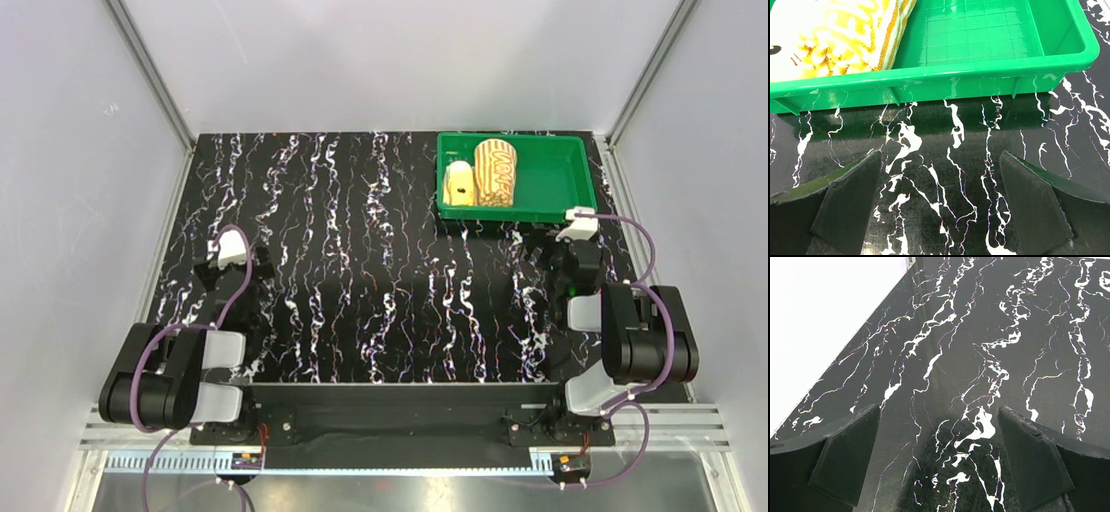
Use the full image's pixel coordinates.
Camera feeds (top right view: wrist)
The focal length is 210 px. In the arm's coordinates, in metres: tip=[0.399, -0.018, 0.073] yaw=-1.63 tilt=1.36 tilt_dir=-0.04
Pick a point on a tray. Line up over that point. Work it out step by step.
Tray: pixel (982, 69)
Where the gripper would land: (947, 178)
Error right in the image ≈ 0.038 m
Error up in the image ≈ 0.074 m
Image right, in the arm's axes = (cos(yaw), sin(yaw)) = (cos(-1.63), sin(-1.63)) = (-0.059, -0.998)
Image up, in the arm's axes = (-sin(yaw), cos(yaw)) = (0.998, -0.059)
Move = error right × image right + error up × image up = 0.038 × (-0.059, -0.998) + 0.074 × (0.998, -0.059) = (0.072, -0.042) m
New position = tip + move = (0.399, -0.018) + (0.072, -0.042) = (0.471, -0.060) m
Distance to move = √(0.072² + (-0.042)²) = 0.083 m
Lined up before moving (within 0.02 m)? 0.083 ≥ 0.02, so no
